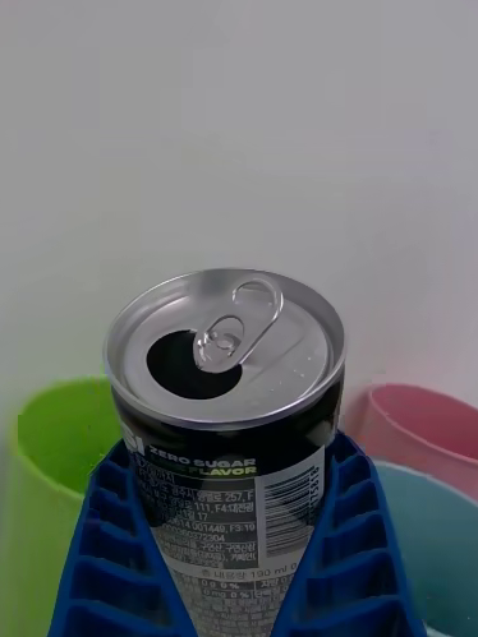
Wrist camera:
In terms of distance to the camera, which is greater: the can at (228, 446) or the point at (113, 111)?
It's the point at (113, 111).
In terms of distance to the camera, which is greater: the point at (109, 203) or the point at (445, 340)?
It's the point at (445, 340).
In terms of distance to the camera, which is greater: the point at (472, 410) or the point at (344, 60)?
It's the point at (472, 410).
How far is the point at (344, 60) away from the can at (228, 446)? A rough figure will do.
Around 410mm, point to point.
